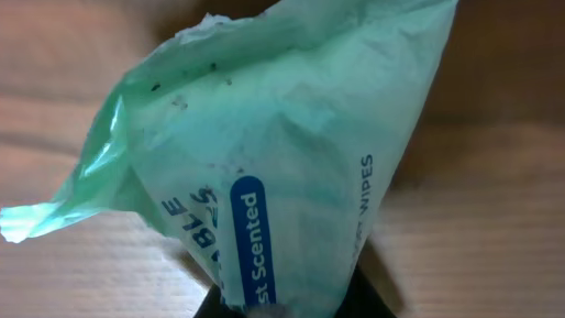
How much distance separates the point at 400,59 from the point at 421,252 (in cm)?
7.0

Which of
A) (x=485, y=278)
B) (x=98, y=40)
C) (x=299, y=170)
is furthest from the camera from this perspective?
(x=485, y=278)

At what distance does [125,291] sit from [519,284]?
13.3 centimetres

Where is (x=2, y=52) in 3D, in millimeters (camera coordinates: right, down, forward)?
(-72, -28, 90)

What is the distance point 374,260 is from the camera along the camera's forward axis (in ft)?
0.376

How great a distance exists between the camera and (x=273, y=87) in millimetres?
68

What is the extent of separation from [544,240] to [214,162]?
0.340 feet

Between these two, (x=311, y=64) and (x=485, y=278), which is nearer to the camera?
(x=311, y=64)

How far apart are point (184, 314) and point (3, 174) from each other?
7.5cm

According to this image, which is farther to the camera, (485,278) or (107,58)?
(485,278)

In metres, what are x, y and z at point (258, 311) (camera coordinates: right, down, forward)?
(-0.004, 0.029, 0.068)

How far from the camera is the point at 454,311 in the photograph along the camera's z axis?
123 mm

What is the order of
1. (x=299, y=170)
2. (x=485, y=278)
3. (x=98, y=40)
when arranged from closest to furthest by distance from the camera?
(x=299, y=170), (x=98, y=40), (x=485, y=278)

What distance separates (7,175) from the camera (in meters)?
0.107

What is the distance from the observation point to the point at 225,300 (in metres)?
0.068

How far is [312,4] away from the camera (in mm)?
69

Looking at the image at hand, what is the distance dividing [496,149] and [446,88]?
23 millimetres

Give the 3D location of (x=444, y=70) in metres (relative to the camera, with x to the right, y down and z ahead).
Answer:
(0.040, -0.022, 0.087)

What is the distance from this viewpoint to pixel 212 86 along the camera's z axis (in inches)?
2.82

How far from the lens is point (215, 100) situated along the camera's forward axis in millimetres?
70

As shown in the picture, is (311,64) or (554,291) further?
(554,291)

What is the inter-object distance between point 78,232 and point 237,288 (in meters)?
0.073

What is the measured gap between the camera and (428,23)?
0.067 m
